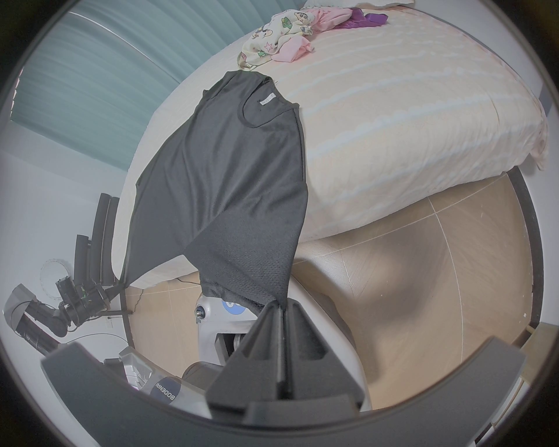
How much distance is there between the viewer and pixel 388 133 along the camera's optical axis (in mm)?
146

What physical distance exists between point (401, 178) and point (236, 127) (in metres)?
0.289

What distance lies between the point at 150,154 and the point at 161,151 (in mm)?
203

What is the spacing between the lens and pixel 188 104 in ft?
1.473

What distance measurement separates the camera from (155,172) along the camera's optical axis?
1.260 ft

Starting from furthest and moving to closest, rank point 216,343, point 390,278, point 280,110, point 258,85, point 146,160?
1. point 146,160
2. point 390,278
3. point 216,343
4. point 258,85
5. point 280,110

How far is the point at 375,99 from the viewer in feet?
0.498

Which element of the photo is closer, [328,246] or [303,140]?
[303,140]

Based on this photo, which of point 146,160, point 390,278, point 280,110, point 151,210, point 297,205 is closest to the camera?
point 297,205

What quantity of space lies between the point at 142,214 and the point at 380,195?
23.75 inches

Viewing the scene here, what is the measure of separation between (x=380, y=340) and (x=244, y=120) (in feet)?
2.463

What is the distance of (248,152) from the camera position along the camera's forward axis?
216 millimetres

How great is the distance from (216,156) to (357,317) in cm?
63.5

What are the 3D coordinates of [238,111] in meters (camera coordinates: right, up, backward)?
(-0.086, 0.235, -0.264)

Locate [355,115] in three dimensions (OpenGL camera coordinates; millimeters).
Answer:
(102, 144, -161)

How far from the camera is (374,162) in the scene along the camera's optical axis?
0.534 ft

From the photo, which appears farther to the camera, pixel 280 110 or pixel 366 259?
pixel 366 259

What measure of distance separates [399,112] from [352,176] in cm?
11.6

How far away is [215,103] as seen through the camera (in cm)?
32.1

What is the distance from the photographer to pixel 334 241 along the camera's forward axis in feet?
1.810

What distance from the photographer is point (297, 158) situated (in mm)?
182

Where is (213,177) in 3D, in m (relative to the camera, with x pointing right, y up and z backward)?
(-0.114, 0.081, -0.242)

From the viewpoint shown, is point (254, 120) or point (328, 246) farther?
point (328, 246)
